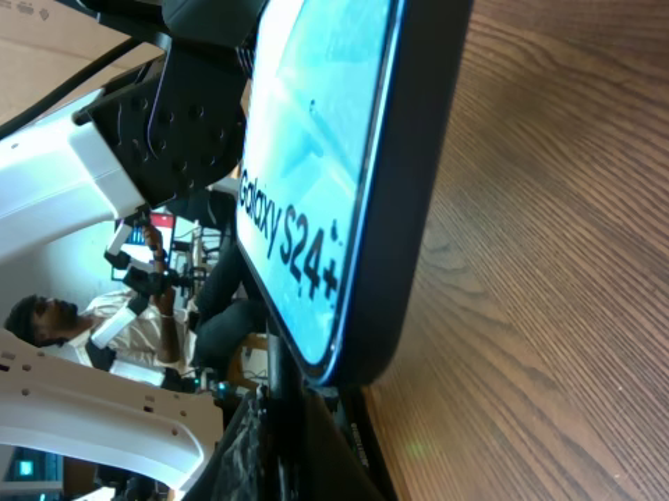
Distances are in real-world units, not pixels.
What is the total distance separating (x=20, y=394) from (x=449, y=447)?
12.18 inches

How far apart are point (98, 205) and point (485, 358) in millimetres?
268

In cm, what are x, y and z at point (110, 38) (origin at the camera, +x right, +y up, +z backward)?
(-35.3, 33.5, -68.0)

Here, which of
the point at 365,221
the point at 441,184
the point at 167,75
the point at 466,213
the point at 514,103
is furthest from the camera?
the point at 441,184

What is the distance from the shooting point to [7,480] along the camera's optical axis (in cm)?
345.4

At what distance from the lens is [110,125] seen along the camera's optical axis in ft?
0.66

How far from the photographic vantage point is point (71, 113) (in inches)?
8.03

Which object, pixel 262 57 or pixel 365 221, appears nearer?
pixel 365 221

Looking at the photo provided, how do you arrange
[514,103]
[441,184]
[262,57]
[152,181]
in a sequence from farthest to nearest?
[441,184]
[514,103]
[152,181]
[262,57]

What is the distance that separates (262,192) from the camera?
8.6cm

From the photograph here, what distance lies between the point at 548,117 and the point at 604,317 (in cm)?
13.3

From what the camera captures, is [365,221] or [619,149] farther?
[619,149]

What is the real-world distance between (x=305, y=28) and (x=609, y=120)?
0.823 feet

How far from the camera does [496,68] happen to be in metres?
0.36

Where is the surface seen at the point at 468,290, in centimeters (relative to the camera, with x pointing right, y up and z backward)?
(10.1, -3.0, -35.1)

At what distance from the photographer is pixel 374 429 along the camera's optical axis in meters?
0.46

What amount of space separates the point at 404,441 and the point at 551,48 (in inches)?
12.88

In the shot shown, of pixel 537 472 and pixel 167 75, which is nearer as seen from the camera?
pixel 167 75

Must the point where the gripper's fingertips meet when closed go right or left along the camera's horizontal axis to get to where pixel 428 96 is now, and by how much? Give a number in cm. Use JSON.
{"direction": "right", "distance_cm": 1.7}

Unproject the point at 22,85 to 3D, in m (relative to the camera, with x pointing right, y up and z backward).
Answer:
(-0.511, 0.271, -0.695)

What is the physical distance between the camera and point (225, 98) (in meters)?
0.20

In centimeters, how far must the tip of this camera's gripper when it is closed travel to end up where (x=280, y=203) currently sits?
4.7

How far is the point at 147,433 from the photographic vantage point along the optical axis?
0.34 meters

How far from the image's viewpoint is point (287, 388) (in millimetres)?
83

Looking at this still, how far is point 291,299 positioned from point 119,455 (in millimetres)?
350

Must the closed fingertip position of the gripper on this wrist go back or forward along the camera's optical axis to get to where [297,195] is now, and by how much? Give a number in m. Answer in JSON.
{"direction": "back", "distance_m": 0.030}

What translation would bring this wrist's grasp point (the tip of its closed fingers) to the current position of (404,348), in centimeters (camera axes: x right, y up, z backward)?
(7.2, -5.6, -33.0)
